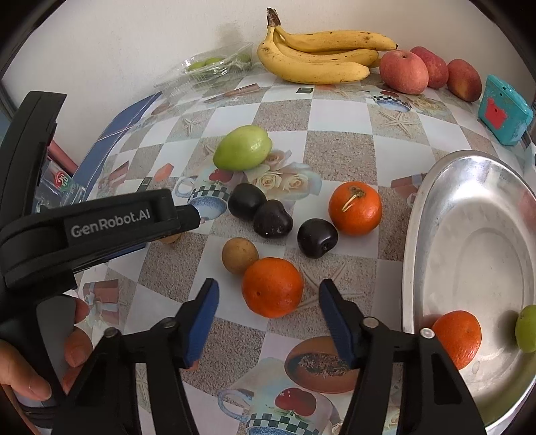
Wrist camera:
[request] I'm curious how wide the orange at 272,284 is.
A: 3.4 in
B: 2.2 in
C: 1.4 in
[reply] C
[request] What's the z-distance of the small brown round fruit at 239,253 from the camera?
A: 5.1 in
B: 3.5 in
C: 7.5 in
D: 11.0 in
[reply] A
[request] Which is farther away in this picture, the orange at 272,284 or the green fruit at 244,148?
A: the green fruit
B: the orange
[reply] A
